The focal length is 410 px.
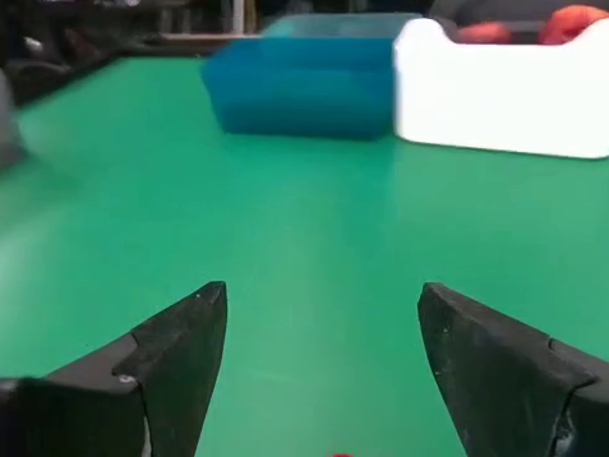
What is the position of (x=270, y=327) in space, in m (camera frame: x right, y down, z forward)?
(-0.019, 0.054, 0.225)

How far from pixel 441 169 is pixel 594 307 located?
0.165 meters

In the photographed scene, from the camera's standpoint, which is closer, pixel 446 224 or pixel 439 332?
pixel 439 332

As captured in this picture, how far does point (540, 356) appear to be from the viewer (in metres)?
0.070

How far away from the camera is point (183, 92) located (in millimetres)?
557

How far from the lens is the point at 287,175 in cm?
36.1

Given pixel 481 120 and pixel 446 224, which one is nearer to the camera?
pixel 446 224

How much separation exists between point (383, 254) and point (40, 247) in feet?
0.807

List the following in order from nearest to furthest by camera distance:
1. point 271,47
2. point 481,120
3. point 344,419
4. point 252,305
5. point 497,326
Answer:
point 497,326 < point 344,419 < point 252,305 < point 481,120 < point 271,47

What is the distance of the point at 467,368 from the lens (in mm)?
79

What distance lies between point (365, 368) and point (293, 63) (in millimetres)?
389

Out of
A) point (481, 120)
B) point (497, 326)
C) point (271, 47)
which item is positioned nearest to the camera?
point (497, 326)

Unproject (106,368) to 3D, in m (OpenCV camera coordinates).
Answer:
(-0.030, 0.021, 0.060)

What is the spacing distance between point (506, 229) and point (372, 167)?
122 millimetres

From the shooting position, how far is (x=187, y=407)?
0.262 ft

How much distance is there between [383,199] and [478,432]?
0.258 m

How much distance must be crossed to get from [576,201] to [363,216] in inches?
6.18

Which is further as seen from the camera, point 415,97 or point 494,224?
point 415,97

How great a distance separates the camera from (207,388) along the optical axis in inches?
3.70

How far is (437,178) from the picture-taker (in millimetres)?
350

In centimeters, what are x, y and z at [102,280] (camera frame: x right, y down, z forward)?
(-13.1, 3.4, 25.9)

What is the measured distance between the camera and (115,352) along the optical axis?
6.6cm

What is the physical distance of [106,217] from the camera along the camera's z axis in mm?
318
